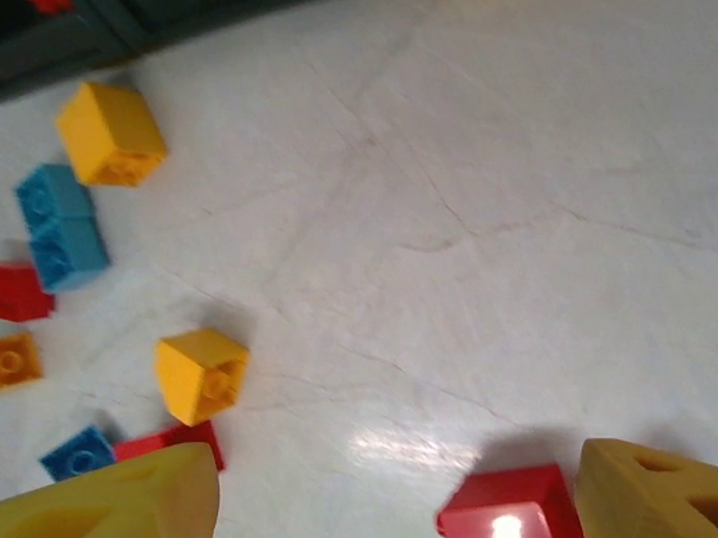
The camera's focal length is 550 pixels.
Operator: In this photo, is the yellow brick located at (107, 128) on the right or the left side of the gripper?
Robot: left
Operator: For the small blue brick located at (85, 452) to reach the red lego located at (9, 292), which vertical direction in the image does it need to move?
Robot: up
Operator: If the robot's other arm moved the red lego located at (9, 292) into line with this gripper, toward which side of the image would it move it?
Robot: right
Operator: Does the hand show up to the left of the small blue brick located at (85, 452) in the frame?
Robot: no
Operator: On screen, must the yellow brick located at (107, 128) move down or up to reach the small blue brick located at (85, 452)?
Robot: down
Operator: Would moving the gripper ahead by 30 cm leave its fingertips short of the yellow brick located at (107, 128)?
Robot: no
